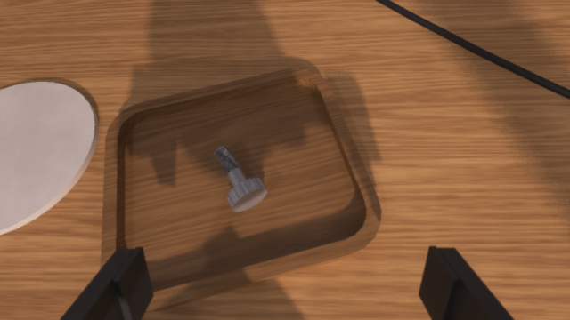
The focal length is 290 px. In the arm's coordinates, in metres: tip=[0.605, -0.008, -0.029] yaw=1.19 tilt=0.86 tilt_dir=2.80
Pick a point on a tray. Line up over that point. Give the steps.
Tray: pixel (191, 187)
Going straight down, the gripper lands at: (289, 280)
Error right in the picture ≈ -0.052 m
Error up in the picture ≈ 0.046 m
Picture right, in the arm's axes = (cos(yaw), sin(yaw)) = (cos(1.19), sin(1.19)) = (0.372, 0.928)
Picture up, in the arm's axes = (-sin(yaw), cos(yaw)) = (-0.928, 0.372)
Move = error right · picture right + error up · picture up = -0.052 · (0.372, 0.928) + 0.046 · (-0.928, 0.372) = (-0.062, -0.031) m
New position = tip + move = (0.605, -0.008) + (-0.062, -0.031) = (0.543, -0.039) m
Distance to move = √((-0.062)² + (-0.031)²) = 0.069 m
Lined up before moving (within 0.02 m)? 0.069 ≥ 0.02, so no
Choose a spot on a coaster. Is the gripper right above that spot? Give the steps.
Coaster: pixel (41, 148)
Going straight down, the gripper lands at: (289, 280)
Error right in the picture ≈ -0.144 m
Error up in the picture ≈ 0.073 m
Picture right, in the arm's axes = (cos(yaw), sin(yaw)) = (cos(1.19), sin(1.19)) = (0.372, 0.928)
Picture up, in the arm's axes = (-sin(yaw), cos(yaw)) = (-0.928, 0.372)
Move = error right · picture right + error up · picture up = -0.144 · (0.372, 0.928) + 0.073 · (-0.928, 0.372) = (-0.121, -0.106) m
New position = tip + move = (0.605, -0.008) + (-0.121, -0.106) = (0.484, -0.114) m
Distance to move = √((-0.121)² + (-0.106)²) = 0.161 m
Lined up (within 0.02 m)? 0.161 ≥ 0.02, so no
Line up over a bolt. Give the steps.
Bolt: pixel (245, 189)
Going straight down, the gripper lands at: (289, 280)
Error right in the picture ≈ -0.019 m
Error up in the picture ≈ 0.037 m
Picture right, in the arm's axes = (cos(yaw), sin(yaw)) = (cos(1.19), sin(1.19)) = (0.372, 0.928)
Picture up, in the arm's axes = (-sin(yaw), cos(yaw)) = (-0.928, 0.372)
Move = error right · picture right + error up · picture up = -0.019 · (0.372, 0.928) + 0.037 · (-0.928, 0.372) = (-0.041, -0.004) m
New position = tip + move = (0.605, -0.008) + (-0.041, -0.004) = (0.564, -0.012) m
Distance to move = √((-0.041)² + (-0.004)²) = 0.041 m
Lined up before moving (within 0.02 m)? 0.041 ≥ 0.02, so no
